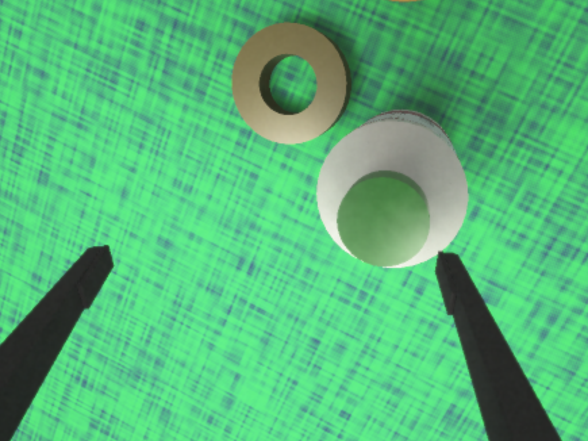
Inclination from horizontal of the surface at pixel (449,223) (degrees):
55
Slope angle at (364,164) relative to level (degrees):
56
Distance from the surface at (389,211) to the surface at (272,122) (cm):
12.8
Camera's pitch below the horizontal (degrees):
68
